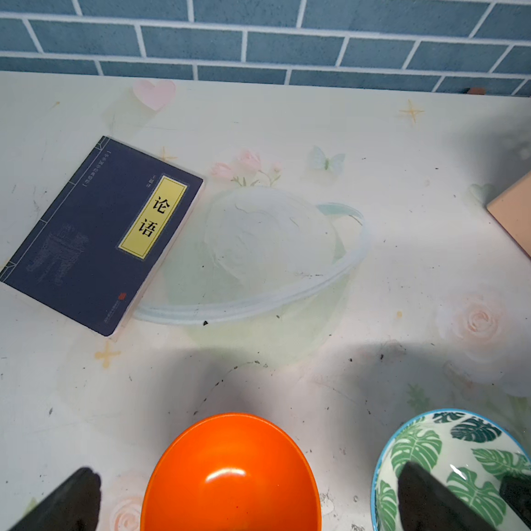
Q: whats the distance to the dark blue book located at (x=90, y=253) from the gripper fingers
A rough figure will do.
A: 0.27 meters
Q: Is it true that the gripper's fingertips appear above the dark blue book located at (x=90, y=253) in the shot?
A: no
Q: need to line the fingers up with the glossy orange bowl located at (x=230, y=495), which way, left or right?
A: left
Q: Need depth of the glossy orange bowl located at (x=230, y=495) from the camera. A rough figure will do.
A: 0.25 meters
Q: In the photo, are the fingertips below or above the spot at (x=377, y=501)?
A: above
